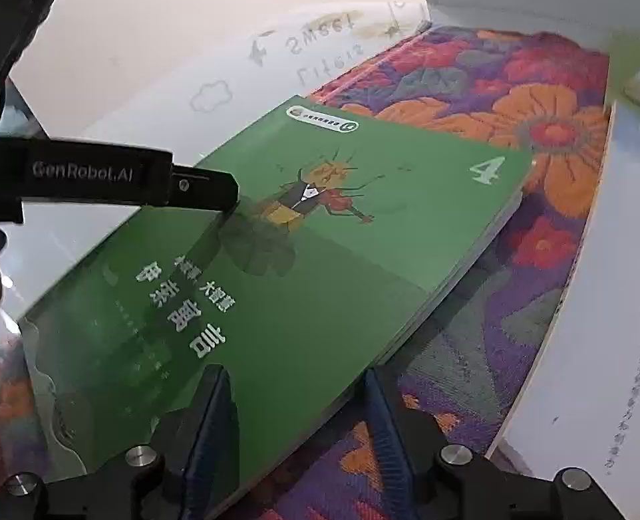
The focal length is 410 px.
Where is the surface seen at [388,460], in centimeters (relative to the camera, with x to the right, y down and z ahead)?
(1.6, 4.6, 8.7)

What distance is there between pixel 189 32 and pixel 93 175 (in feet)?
4.731

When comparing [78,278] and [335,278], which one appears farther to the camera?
[78,278]

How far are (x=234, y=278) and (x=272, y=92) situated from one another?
0.246 metres

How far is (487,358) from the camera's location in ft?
0.388

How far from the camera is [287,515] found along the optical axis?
101 mm

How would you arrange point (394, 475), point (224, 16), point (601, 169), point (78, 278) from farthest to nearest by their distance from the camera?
point (224, 16) > point (78, 278) > point (601, 169) > point (394, 475)

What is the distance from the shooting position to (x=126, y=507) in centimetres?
5.7

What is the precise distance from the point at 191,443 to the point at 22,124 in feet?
5.278

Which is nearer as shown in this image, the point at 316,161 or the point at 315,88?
the point at 316,161

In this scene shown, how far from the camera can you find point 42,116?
106.6cm

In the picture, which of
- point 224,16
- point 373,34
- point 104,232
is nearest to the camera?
point 104,232

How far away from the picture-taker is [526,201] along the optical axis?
0.159m

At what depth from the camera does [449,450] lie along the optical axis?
0.250ft

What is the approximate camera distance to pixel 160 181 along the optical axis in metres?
0.128

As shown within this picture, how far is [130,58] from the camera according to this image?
3.824 feet

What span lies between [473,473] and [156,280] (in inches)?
5.84

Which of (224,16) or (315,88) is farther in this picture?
(224,16)

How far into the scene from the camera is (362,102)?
0.847 feet

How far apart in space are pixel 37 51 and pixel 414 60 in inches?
50.67

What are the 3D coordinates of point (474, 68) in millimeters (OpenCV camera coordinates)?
(111, -135, 254)

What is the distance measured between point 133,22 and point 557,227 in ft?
4.735

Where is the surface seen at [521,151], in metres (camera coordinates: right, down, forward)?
(0.088, -0.048, 0.160)
